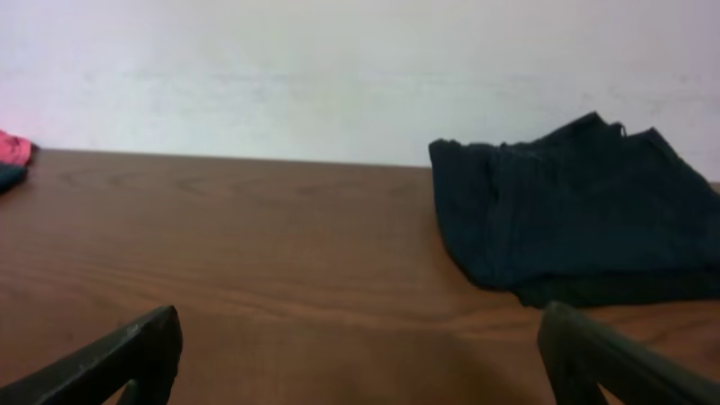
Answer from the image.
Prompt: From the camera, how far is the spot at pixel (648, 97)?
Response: 52.6 centimetres

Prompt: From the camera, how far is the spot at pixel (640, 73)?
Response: 51.3 centimetres

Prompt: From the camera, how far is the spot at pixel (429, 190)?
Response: 54.8 centimetres

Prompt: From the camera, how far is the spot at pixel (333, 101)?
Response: 58.0 centimetres

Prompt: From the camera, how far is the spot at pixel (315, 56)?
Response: 54.9 centimetres

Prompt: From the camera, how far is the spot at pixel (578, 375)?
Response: 7.9 centimetres

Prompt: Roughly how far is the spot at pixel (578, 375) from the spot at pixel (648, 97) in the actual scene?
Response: 61.5 centimetres

